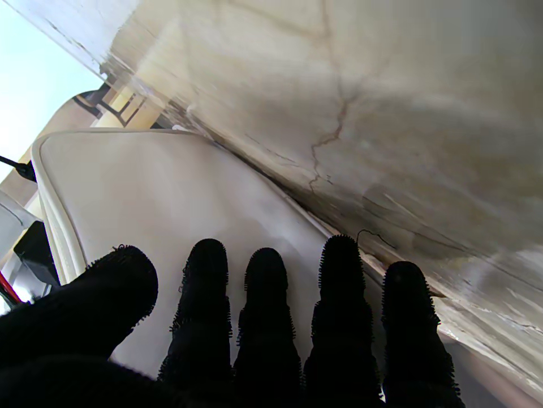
Prompt: At what distance from the camera does the spot at (372, 190) appear? [inches] Round it.
Response: Approx. 4 in

Prompt: Guess how far the spot at (361, 219) is from the lens. [inches] Round it.
Response: Approx. 5 in

Prompt: What is the direct line distance between the spot at (315, 141) and the spot at (320, 99)? [inches] Round it.
Response: Approx. 1 in

Prompt: Along the viewing direction, how far away is the spot at (368, 142)? [inches] Round it.
Response: Approx. 3 in

Prompt: Report the depth value at the spot at (436, 202). [inches] Round it.
Response: Approx. 3 in

Prompt: Estimate the camera's range to the spot at (46, 254). [inches] Round it.
Response: Approx. 8 in

Prompt: distance from the spot at (368, 142) to the spot at (372, 190)? [inches] Round it.
Response: Approx. 1 in

